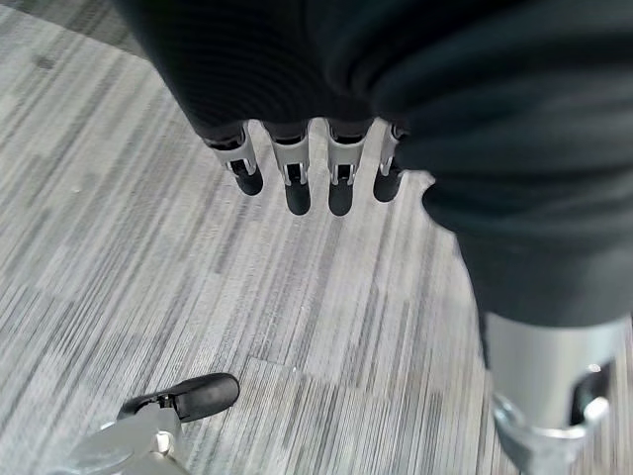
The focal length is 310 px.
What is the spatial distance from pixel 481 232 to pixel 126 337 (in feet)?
2.043

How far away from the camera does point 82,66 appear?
60.8 centimetres

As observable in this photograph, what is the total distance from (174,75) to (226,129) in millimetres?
21

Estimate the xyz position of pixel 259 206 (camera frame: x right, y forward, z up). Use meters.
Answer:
(-0.124, 0.624, 0.100)

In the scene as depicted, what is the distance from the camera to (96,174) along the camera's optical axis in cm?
58.0

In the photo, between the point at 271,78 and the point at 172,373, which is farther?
the point at 172,373

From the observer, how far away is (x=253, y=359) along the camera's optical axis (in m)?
0.571

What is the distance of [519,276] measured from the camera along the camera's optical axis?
0.208 ft

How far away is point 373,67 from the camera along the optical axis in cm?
5.6

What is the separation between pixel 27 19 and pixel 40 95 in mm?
177

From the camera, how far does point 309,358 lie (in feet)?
1.935

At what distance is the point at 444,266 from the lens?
69.3 centimetres

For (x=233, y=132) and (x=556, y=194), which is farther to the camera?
(x=233, y=132)

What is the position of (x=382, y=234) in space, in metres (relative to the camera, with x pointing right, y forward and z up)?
(0.134, 0.673, 0.047)

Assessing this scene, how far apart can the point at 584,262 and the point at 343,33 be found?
0.196 feet

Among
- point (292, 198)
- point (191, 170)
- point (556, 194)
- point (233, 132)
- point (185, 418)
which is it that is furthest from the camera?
point (191, 170)

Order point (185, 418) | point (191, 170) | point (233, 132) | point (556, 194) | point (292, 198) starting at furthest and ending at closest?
point (191, 170)
point (185, 418)
point (292, 198)
point (233, 132)
point (556, 194)

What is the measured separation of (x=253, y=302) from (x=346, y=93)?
0.555 metres

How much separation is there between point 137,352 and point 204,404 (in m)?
0.150

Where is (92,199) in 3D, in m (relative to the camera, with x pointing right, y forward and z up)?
(-0.420, 0.572, 0.104)

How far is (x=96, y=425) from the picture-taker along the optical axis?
20.02 inches

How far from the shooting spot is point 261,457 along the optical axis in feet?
1.786
